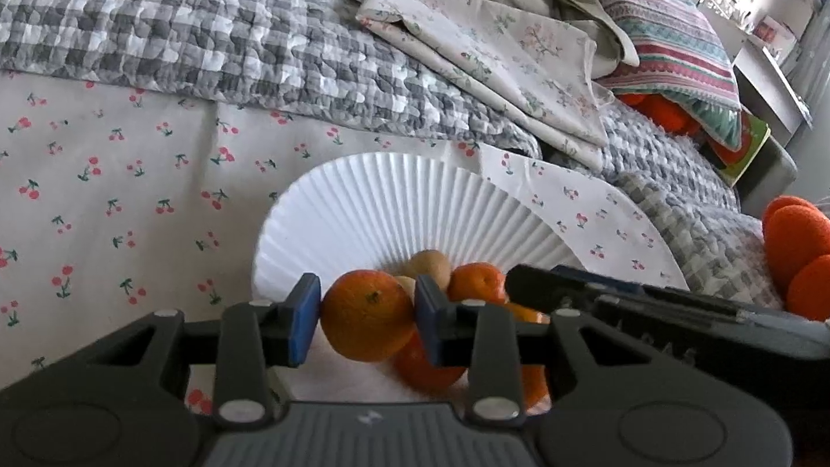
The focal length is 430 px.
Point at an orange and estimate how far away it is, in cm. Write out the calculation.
Position in the image: (366, 312)
Endpoints: (341, 276), (391, 355)
Size in pixels = sqrt((391 - 341)**2 + (355 - 276)**2) = 93 px
Real size ~ 3.1 cm
Depth = focal length * real size / size in pixels = 430 * 3.1 / 93 = 14.3 cm
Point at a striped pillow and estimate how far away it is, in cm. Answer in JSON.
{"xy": [685, 65], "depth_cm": 51.0}
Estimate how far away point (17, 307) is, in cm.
14.7
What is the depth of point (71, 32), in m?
0.257
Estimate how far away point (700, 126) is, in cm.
65.3
